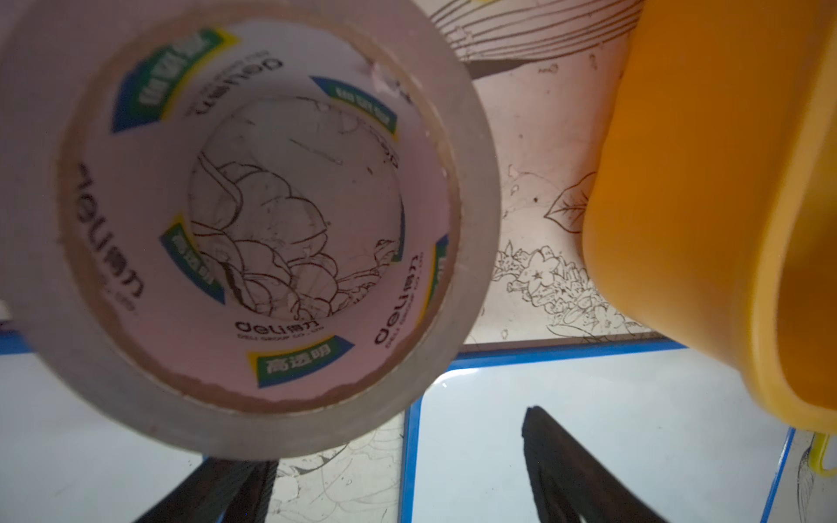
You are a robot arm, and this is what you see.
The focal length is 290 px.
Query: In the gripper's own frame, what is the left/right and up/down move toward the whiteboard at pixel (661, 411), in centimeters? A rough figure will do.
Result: 16 right, then 7 down
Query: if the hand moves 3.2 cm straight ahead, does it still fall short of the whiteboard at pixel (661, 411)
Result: yes
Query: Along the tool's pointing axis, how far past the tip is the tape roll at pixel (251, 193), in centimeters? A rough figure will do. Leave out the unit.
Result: 4
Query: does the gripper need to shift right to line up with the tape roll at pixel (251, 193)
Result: no
